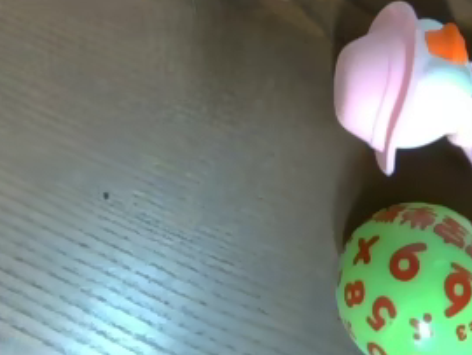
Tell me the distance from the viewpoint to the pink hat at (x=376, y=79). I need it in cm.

21.7 centimeters

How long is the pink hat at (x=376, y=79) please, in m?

0.056 meters

